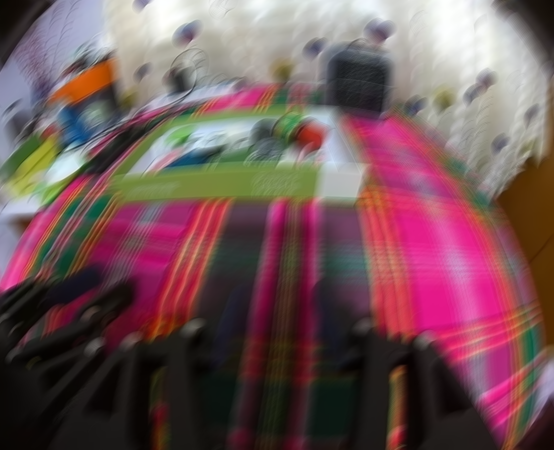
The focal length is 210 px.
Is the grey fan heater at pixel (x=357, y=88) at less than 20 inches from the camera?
yes
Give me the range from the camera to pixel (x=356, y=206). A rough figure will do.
Roughly 7 inches from the viewpoint.
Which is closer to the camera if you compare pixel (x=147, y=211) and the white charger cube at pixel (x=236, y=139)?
Closer: pixel (x=147, y=211)
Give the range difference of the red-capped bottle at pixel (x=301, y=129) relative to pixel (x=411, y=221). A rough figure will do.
The gap is 2 inches.
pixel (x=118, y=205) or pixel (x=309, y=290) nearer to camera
Looks like pixel (x=309, y=290).
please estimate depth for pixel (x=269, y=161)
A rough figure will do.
It's roughly 8 inches from the lens.
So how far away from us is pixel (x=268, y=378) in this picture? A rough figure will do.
4 inches, roughly.
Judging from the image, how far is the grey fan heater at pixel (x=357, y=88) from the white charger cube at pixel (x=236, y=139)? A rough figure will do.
Somewhere around 8 inches.
